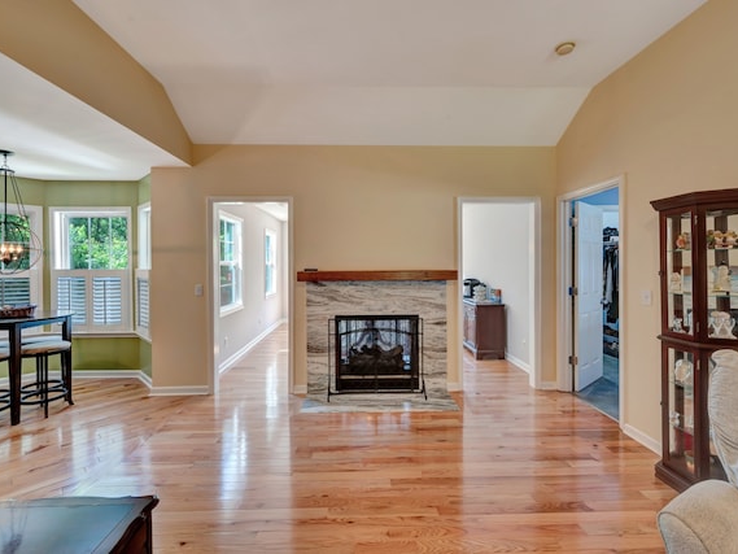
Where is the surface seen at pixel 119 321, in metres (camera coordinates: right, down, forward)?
(-3.10, 0.55, 4.49)

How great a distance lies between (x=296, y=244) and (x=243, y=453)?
2091mm

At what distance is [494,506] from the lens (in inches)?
84.7

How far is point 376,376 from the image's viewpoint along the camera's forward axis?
403 cm

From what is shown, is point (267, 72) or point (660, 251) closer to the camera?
point (660, 251)

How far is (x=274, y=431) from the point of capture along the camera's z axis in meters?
3.10

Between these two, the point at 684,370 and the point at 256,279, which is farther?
the point at 256,279

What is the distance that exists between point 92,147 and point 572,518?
4.43 metres

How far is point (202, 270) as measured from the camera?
12.9ft

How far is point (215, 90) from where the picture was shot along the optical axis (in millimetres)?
3312

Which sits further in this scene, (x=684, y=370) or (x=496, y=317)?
(x=496, y=317)

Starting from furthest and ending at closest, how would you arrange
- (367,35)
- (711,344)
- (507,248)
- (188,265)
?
(507,248), (188,265), (367,35), (711,344)

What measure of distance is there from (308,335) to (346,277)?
77cm

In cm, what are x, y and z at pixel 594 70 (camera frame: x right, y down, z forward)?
(189, -173, 315)

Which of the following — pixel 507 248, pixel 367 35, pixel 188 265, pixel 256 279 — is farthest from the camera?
pixel 256 279

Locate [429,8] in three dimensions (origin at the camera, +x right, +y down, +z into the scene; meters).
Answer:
(0.38, -1.70, 2.35)

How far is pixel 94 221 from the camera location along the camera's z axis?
14.9 ft

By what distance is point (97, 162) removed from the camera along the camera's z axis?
364cm

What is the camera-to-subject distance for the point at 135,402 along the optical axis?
3710 millimetres

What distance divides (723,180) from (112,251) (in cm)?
581

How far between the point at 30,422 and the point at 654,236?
5.45 meters

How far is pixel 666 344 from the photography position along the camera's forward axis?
2499 millimetres

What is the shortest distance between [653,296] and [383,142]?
2.78 meters
